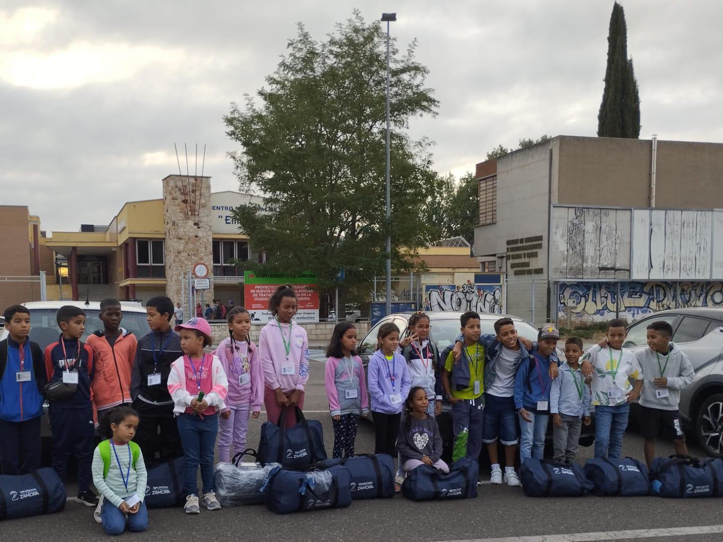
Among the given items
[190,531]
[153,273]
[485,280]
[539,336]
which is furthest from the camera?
[153,273]

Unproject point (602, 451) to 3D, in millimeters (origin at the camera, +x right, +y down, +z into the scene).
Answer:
(2328, 1746, 6053)

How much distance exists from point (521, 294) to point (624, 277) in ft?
14.3

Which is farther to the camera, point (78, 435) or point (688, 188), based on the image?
point (688, 188)

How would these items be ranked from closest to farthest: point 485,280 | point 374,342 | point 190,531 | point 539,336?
1. point 190,531
2. point 539,336
3. point 374,342
4. point 485,280

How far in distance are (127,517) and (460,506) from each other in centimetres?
264

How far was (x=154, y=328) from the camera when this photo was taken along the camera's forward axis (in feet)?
17.7

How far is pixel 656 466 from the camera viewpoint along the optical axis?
5.67 m

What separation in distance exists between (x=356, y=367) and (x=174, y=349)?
1661mm

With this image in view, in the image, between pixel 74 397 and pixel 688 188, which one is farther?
pixel 688 188

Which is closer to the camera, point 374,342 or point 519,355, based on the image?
point 519,355

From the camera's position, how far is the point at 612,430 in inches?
241

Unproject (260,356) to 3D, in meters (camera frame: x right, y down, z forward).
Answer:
(-0.92, 0.78, 5.67)

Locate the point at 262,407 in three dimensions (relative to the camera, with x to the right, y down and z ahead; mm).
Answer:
(-1618, 2229, 10158)

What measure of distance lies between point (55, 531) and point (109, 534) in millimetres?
405

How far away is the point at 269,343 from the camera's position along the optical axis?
5.70 m

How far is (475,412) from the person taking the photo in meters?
5.91

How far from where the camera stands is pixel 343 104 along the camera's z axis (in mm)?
22698

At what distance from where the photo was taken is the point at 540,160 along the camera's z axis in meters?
27.2

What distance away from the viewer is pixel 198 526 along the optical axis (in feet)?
15.4

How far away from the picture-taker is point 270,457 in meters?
5.36

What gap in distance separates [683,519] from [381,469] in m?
2.42

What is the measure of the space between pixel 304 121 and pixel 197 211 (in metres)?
14.4
